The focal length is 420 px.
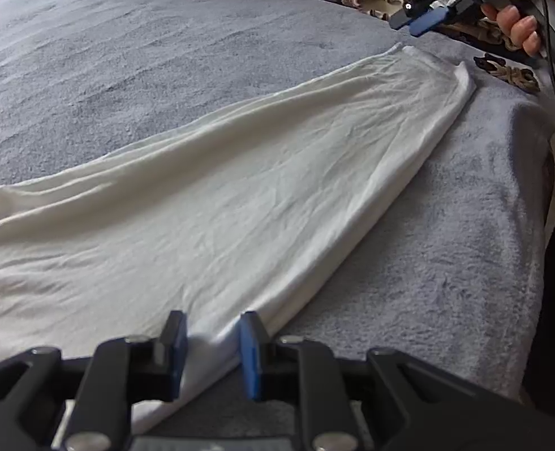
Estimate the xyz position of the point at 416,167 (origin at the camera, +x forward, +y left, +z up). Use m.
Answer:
(0.273, -0.094, 0.038)

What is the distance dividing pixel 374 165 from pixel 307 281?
0.109 metres

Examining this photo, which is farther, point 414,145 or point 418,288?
point 414,145

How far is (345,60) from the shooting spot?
1.339ft

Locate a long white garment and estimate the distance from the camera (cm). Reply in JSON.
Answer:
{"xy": [188, 207], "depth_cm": 22.5}

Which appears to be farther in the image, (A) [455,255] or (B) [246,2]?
(B) [246,2]

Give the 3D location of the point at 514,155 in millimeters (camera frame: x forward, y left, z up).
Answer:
(290, -187, 52)

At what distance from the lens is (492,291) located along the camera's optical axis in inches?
7.95

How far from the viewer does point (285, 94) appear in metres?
0.316

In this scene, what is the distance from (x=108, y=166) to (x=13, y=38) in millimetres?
391

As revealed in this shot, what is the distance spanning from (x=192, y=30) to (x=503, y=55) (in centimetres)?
42.2

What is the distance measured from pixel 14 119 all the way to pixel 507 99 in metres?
0.455

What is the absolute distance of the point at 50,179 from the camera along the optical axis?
0.742 feet

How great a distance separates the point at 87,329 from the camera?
0.528 ft

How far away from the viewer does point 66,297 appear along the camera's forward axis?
0.172 m

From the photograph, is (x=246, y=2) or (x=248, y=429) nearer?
(x=248, y=429)

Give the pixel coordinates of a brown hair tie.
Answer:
(510, 73)

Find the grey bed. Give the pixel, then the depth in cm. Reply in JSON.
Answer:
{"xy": [44, 58], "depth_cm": 39.1}

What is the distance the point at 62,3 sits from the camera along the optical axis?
58.1 centimetres

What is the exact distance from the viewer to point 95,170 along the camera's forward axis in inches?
9.29
